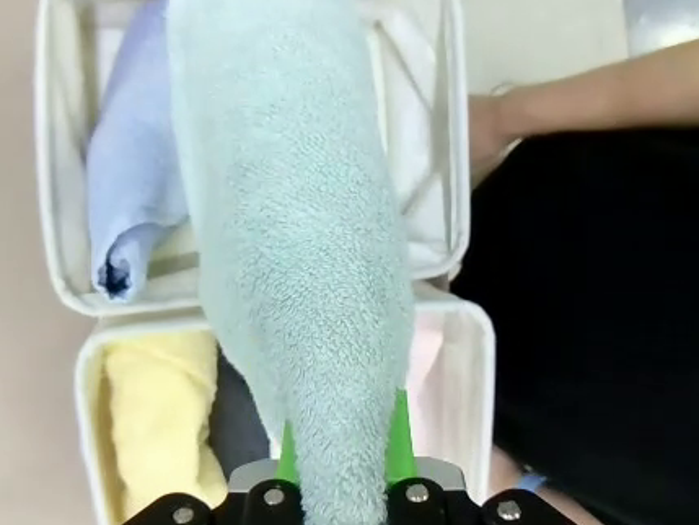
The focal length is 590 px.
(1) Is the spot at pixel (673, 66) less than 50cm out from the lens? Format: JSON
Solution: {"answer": true}
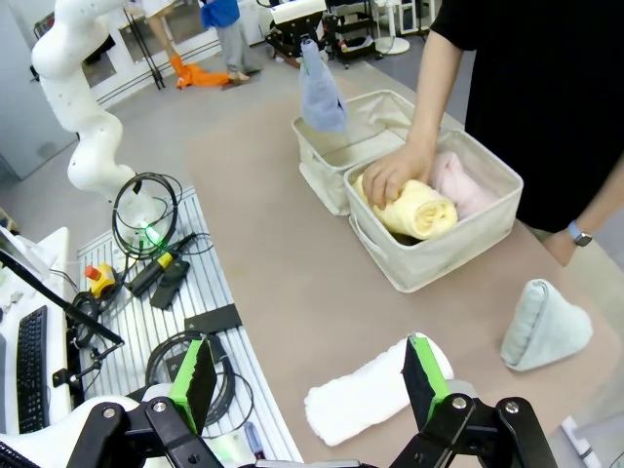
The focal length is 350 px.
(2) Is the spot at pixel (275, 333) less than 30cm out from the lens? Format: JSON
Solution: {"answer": false}
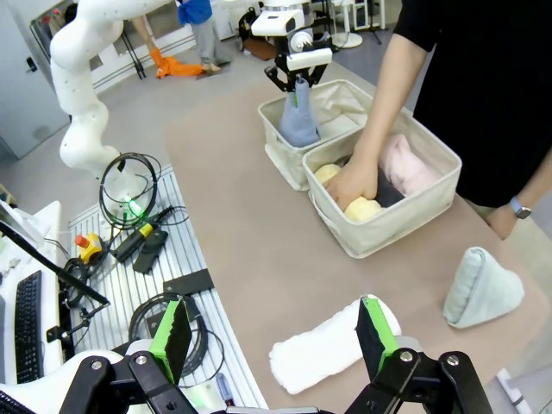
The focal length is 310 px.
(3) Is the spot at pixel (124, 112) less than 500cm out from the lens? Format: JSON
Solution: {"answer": true}
